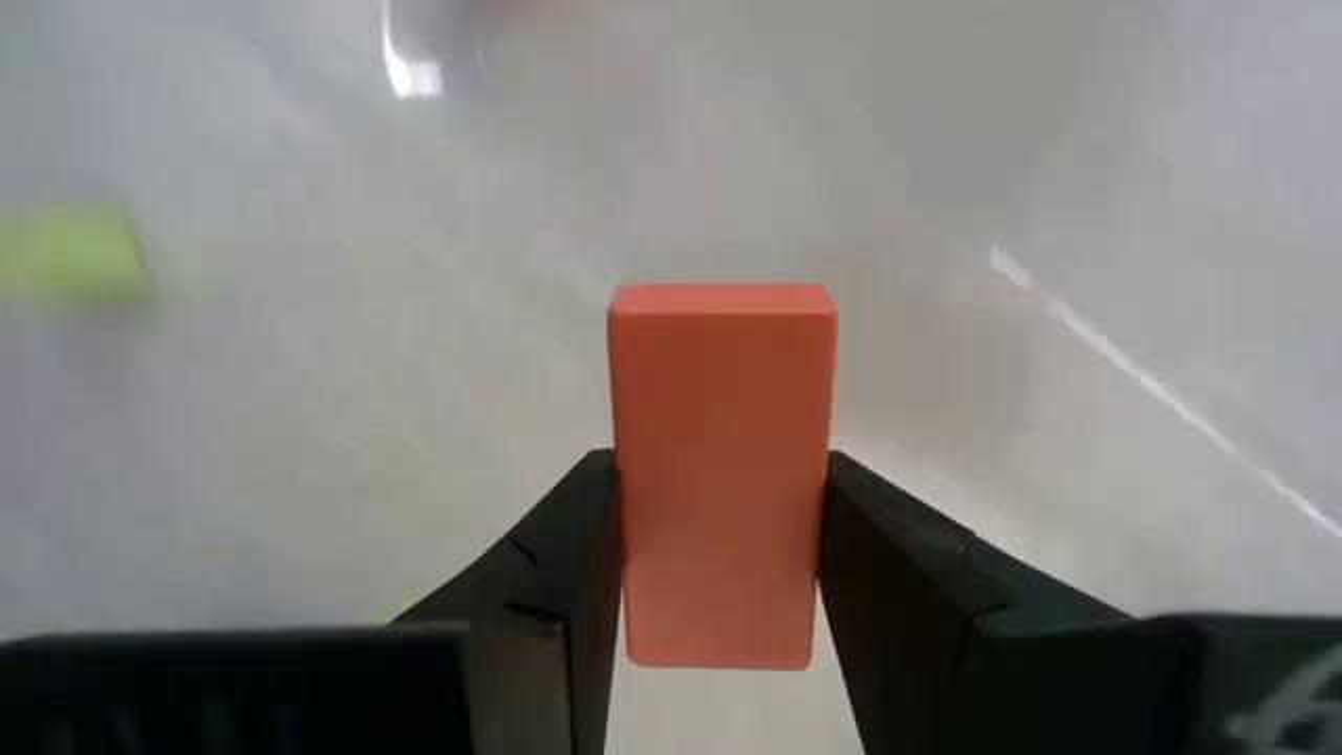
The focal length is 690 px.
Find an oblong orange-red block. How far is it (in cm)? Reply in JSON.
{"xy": [720, 347], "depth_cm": 8.6}
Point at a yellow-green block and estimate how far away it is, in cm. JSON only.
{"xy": [68, 242], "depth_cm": 24.5}
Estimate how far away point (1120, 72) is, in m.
0.18
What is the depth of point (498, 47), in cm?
22.3
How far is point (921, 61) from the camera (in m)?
0.19
